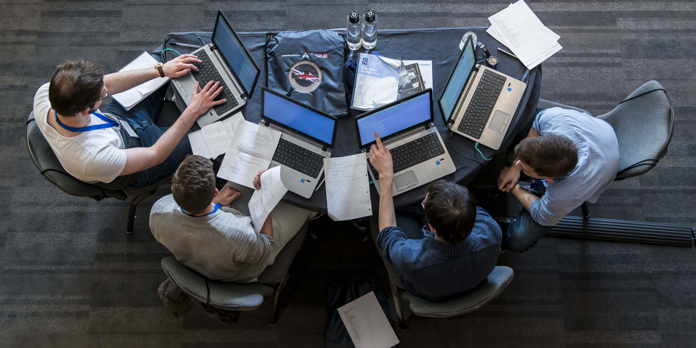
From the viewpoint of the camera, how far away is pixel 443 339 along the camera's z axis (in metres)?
2.60

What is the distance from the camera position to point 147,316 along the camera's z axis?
266 cm

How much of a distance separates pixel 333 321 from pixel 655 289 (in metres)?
2.21

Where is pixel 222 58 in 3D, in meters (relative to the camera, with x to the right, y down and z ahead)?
(-0.71, -0.66, 2.21)

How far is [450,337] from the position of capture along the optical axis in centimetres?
260

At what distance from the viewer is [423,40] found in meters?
2.25

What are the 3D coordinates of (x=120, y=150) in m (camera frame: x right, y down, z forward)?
(-1.15, -0.12, 1.97)

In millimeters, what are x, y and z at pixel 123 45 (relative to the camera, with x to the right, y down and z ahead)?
(-1818, -1041, 3154)

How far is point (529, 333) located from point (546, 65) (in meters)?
2.01

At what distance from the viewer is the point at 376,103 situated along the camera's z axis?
2068mm

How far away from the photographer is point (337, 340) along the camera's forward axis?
2504 mm

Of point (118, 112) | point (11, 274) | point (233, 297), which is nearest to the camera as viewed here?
point (233, 297)

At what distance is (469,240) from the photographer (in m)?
1.73

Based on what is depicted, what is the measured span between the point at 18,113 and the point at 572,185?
385cm

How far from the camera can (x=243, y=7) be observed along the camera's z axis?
3191mm

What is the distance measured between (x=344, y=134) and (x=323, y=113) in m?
0.20

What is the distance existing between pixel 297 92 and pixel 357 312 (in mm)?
1446

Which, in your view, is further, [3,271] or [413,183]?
[3,271]

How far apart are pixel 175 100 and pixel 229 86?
62 cm

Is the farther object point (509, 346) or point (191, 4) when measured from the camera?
point (191, 4)

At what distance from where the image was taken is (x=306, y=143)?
2039mm

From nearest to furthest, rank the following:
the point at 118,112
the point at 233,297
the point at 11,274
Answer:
the point at 233,297 → the point at 118,112 → the point at 11,274
